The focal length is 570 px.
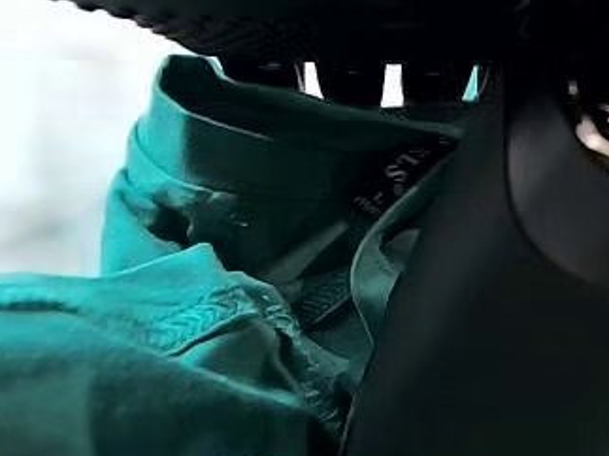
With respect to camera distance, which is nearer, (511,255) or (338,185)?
(511,255)

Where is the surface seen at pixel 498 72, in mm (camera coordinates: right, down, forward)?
(22, -18, 61)

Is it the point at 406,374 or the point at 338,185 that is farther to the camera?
the point at 338,185

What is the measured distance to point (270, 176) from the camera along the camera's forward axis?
0.135m

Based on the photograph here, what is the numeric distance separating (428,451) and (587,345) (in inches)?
1.06

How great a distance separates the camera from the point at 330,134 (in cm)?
12.5

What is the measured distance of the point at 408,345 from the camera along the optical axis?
7.3 cm

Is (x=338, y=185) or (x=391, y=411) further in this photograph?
(x=338, y=185)

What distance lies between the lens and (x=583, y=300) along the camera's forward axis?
0.182 feet

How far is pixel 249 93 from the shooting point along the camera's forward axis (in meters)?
0.127

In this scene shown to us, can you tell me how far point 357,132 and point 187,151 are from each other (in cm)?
4.1

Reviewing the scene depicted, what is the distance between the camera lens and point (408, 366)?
7.3 centimetres

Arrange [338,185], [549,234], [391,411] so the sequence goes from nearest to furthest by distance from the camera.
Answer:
[549,234] → [391,411] → [338,185]

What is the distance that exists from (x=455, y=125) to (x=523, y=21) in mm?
67

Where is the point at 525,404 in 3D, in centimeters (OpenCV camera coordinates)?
(2.5, 2.0, 6.5)

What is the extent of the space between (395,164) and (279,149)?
26 mm

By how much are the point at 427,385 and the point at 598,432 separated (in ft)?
0.068

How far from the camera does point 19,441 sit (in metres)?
0.116

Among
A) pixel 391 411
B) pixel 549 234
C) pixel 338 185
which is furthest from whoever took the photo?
pixel 338 185

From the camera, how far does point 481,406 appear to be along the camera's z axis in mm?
67

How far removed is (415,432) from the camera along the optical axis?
0.074 metres

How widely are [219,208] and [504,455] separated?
91mm

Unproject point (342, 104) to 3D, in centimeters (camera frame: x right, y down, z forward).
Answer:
(0.8, -2.7, 12.1)
